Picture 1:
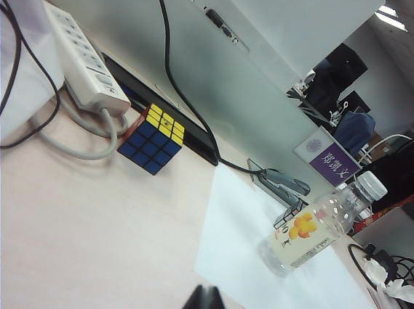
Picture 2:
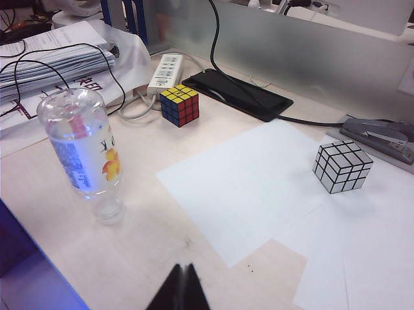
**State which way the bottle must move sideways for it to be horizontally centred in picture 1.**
Left

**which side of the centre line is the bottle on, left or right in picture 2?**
Left

